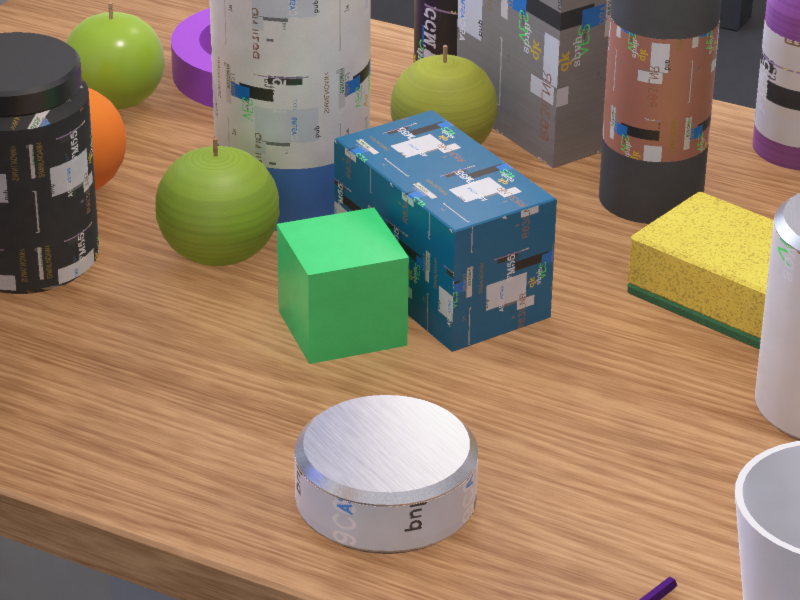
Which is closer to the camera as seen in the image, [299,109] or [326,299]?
[326,299]

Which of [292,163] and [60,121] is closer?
[60,121]

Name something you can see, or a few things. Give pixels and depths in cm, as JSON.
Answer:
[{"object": "sponge", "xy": [706, 265], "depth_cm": 122.1}, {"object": "can", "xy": [386, 474], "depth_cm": 106.6}]

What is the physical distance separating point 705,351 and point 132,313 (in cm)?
30.1

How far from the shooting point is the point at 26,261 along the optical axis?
1.241 meters

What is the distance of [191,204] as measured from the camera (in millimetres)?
1247

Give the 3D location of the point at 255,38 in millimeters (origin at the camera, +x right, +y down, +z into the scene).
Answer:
(-77, -140, 1257)

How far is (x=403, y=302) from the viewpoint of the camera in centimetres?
120.5

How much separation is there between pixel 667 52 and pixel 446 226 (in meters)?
0.179

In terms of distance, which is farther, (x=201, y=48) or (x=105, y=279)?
(x=201, y=48)

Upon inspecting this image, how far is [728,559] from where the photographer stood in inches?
42.22

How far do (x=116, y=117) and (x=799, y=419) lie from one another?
0.433 metres

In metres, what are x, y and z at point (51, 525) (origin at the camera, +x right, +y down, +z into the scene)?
(-0.164, 0.106, 1.106)

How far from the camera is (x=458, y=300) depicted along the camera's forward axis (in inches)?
47.22

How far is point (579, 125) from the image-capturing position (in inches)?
54.22

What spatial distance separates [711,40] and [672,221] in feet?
0.342

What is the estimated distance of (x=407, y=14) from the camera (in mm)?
3104

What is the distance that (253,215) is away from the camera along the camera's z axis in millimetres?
1253
